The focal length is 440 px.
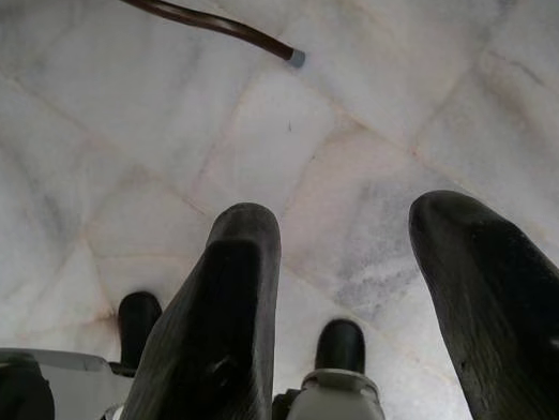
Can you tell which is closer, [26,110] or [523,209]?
[523,209]

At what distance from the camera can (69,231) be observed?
2.388 feet

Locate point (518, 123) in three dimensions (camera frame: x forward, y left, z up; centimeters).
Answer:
(64.6, -37.1, 13.3)

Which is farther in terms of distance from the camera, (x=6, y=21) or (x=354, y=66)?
(x=6, y=21)

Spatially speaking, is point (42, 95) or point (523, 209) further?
point (42, 95)

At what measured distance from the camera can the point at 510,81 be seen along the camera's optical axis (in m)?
0.65

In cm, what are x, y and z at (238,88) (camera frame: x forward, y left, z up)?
(71.0, 6.6, 19.8)

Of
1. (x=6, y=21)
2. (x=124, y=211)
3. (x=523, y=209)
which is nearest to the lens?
(x=523, y=209)

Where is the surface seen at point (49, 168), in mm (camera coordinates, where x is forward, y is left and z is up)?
(746, 387, 69)

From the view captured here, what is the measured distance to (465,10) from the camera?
26.53 inches

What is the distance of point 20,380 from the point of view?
0.35m

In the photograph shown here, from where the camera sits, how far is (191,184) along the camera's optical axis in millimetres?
706

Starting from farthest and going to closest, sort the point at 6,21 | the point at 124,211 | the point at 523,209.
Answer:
the point at 6,21 → the point at 124,211 → the point at 523,209

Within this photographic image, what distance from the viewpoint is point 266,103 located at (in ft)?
2.30

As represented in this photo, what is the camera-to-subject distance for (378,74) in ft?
2.23

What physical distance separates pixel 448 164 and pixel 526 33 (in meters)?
0.24

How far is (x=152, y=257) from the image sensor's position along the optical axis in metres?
0.70

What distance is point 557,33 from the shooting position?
65.2 centimetres

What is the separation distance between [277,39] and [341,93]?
0.462 feet

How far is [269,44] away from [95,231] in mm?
409

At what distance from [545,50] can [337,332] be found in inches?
21.40

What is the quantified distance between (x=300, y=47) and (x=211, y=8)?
170 millimetres

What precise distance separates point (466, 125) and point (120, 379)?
589mm
